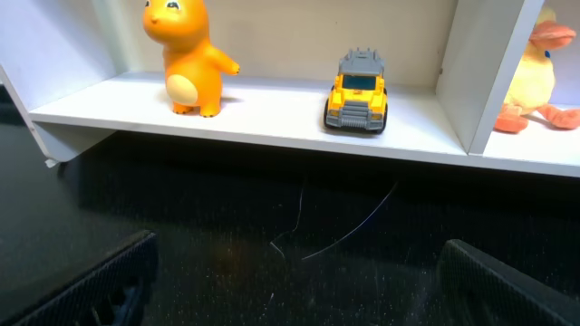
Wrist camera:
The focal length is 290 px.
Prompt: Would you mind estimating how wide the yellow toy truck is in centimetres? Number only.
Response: 5.2

